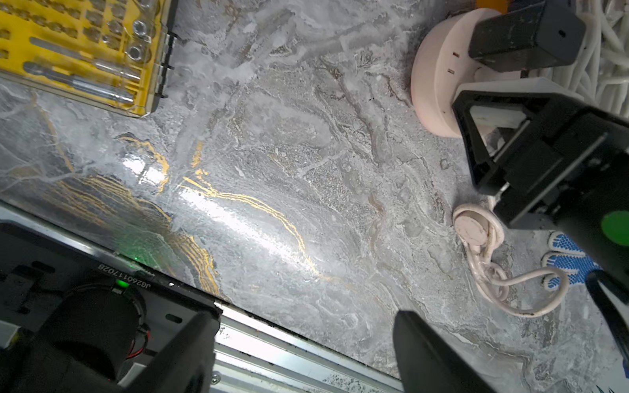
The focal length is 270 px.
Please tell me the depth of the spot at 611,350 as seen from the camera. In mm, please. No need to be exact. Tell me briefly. Roughly 555 millimeters from the viewpoint.
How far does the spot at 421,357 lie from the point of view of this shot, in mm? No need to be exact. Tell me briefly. It's 78 millimeters away.
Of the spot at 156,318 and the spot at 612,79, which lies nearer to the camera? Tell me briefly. The spot at 156,318 is the nearer one.
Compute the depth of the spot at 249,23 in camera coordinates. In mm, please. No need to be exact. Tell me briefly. Estimated at 205 millimeters.
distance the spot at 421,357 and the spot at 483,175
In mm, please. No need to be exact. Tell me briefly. Roughly 168 millimeters.
